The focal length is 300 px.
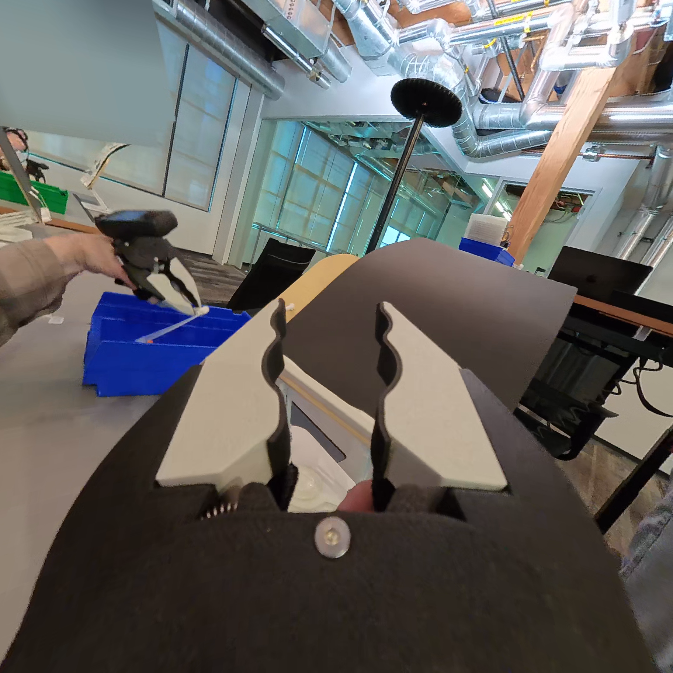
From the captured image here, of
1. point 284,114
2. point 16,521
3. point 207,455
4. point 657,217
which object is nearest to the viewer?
point 207,455

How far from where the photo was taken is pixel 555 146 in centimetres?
214.5

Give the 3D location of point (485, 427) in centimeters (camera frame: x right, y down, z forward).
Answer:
(3.7, 2.3, 7.5)

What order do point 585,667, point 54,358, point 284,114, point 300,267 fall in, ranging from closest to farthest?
1. point 585,667
2. point 54,358
3. point 300,267
4. point 284,114

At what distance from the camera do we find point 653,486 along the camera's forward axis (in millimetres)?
2847

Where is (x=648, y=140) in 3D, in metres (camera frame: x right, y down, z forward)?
(2.251, -1.415, 2.170)

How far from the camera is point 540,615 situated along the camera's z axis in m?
0.04

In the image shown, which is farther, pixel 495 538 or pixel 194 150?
pixel 194 150

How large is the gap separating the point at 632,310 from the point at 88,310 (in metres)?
1.82

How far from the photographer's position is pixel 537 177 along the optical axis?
2.22 metres

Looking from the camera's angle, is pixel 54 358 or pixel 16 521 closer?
pixel 16 521

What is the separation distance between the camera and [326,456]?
0.50 m

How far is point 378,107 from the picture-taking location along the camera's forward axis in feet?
10.41

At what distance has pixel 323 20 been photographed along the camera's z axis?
2.94m

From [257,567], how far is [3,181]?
2127 millimetres

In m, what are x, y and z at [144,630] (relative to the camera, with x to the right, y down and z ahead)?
(-0.026, 0.040, 0.040)

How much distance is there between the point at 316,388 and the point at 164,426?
26.4cm

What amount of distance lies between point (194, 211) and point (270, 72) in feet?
7.50

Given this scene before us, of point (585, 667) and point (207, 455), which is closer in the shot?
point (585, 667)

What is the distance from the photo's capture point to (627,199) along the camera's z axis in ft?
10.49

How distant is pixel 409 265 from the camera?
486mm

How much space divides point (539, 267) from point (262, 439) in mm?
4595

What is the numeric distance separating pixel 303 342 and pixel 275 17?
152.54 inches
